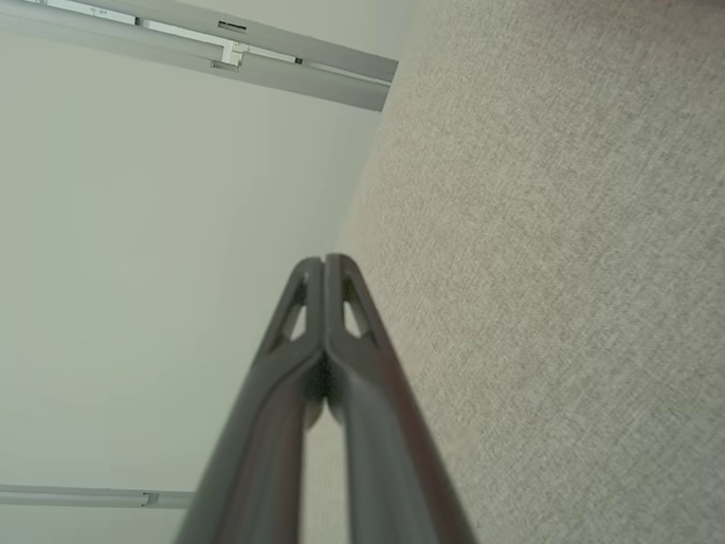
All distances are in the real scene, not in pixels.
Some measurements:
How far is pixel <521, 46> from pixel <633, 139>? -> approx. 9.0 centimetres
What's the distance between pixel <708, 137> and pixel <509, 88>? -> approx. 11.1 centimetres
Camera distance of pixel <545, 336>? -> approx. 21.5 centimetres
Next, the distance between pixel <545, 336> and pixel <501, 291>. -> approx. 3.5 centimetres
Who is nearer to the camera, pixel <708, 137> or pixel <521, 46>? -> pixel <708, 137>
